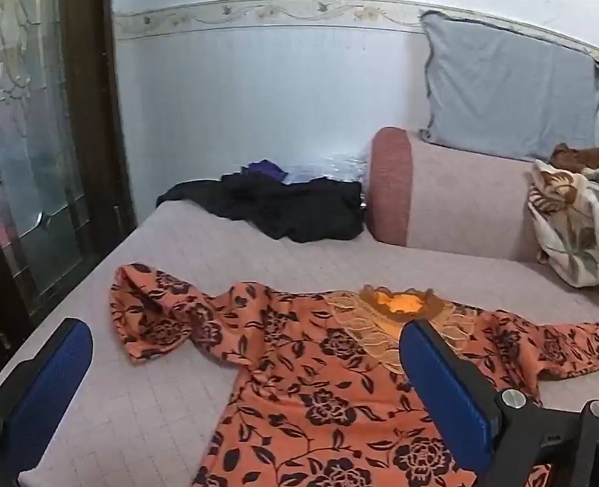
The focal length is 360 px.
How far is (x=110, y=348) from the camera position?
19.16 inches

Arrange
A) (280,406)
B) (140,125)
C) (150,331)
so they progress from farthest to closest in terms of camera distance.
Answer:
(140,125), (150,331), (280,406)

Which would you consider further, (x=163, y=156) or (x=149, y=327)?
(x=163, y=156)

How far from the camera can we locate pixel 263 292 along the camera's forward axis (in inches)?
23.14

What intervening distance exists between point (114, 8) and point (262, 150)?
71.5 centimetres

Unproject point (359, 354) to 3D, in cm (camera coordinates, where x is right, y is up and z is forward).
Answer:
(9.2, -16.4, 51.6)

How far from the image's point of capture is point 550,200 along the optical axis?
725 mm

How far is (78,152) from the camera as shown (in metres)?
0.92

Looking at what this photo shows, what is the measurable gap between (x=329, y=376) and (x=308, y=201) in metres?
0.43

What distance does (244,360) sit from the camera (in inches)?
18.16

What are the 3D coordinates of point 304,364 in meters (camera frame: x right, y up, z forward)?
(0.011, -0.173, 0.497)

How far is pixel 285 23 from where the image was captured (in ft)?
3.05

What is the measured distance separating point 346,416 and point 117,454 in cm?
28.5

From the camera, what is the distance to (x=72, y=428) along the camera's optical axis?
1.161 ft

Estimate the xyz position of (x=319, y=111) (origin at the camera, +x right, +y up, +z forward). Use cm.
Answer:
(7.0, 40.0, 105.3)

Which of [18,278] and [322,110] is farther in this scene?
[322,110]

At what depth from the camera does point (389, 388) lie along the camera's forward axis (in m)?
0.47

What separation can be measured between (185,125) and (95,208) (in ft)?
1.39

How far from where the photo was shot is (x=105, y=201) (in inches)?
42.57

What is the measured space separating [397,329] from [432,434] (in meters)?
0.21

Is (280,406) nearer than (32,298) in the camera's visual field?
Yes

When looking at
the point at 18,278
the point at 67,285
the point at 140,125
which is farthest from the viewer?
the point at 140,125

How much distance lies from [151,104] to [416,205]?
37.01 inches
